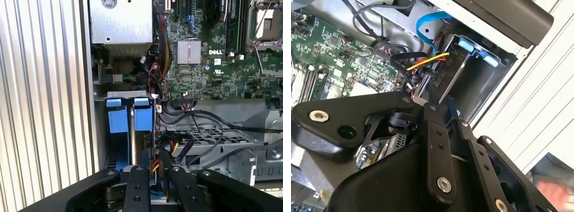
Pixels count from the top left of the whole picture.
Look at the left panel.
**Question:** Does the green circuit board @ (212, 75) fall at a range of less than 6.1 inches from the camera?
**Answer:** no

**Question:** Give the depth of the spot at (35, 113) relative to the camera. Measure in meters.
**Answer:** about 0.353 meters

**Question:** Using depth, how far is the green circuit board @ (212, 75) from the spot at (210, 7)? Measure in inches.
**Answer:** about 4.7 inches

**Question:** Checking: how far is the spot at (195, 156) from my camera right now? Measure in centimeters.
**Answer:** about 27.9 centimeters

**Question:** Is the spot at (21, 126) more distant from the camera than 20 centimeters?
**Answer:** yes

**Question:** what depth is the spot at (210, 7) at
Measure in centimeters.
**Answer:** about 28.7 centimeters

